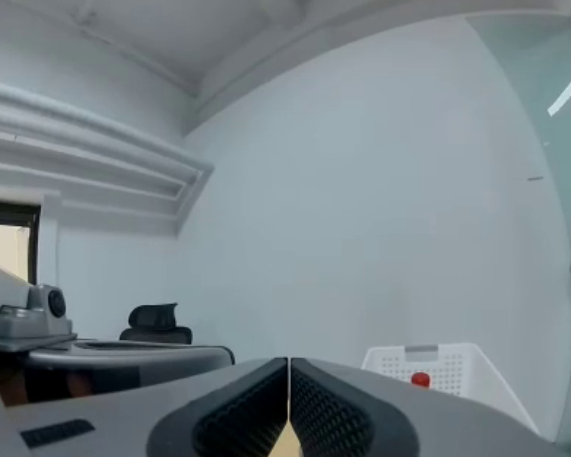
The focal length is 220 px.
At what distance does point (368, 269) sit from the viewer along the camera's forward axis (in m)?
0.996

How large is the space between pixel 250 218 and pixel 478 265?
124.0cm

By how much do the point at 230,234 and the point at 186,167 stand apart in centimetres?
61.8

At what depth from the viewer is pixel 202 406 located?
61mm

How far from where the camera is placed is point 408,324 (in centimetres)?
86.8

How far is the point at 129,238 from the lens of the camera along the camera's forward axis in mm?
1450

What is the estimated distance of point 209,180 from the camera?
5.337 ft

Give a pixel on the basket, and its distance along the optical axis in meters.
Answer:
[434,370], 0.407 meters

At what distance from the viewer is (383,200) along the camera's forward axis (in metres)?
1.001

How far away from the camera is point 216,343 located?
4.678 ft

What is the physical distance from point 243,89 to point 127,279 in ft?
5.781

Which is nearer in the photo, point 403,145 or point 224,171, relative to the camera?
point 403,145

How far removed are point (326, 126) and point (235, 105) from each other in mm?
818

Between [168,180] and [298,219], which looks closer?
[298,219]

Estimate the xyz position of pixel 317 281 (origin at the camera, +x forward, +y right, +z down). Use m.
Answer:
(1.118, 0.167, 0.273)

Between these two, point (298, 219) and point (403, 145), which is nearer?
point (403, 145)

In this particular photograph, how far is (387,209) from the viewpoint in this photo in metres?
0.986

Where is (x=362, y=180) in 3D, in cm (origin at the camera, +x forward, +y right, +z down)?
(106.3, 38.5, -24.5)
